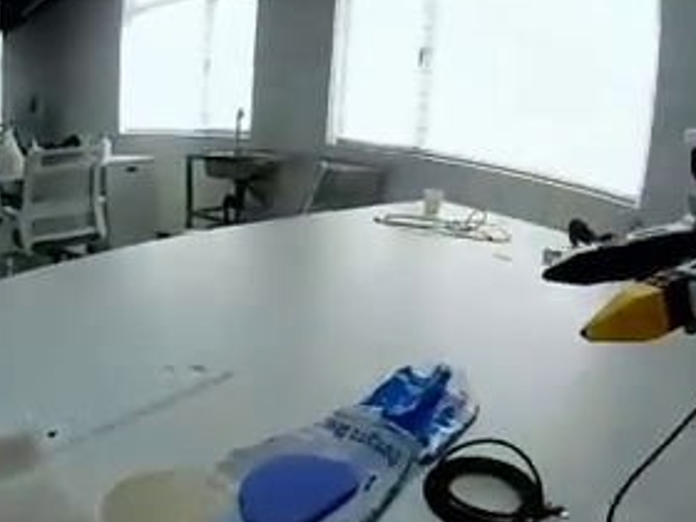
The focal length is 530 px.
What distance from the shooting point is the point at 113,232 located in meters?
3.300

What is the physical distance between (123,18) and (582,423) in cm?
492.6

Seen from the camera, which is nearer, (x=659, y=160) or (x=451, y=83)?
(x=659, y=160)

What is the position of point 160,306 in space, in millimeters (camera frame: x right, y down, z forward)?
(-290, 64, 775)

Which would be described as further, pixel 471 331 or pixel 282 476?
pixel 471 331

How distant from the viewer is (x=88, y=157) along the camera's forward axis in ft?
9.178

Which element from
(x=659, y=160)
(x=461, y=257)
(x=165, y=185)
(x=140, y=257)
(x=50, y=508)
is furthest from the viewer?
(x=165, y=185)

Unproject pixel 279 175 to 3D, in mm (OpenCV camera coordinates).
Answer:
(-403, -528, 3143)

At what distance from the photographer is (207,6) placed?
3548 mm

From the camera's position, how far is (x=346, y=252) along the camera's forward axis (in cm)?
117.4

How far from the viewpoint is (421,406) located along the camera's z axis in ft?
1.670

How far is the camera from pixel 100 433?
0.443 m

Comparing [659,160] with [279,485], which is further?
[659,160]

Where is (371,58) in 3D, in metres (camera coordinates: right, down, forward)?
(0.147, -1.169, 2.846)

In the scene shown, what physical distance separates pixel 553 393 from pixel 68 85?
224.93 inches

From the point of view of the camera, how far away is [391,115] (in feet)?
9.337

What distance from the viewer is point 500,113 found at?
2.473m

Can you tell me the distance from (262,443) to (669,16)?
95.33 inches

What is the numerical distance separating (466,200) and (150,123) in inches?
111.86

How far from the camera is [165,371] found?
0.577 metres

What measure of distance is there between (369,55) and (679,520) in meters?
2.844

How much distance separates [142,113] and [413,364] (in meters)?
4.222

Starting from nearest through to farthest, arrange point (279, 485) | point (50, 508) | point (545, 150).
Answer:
1. point (50, 508)
2. point (279, 485)
3. point (545, 150)
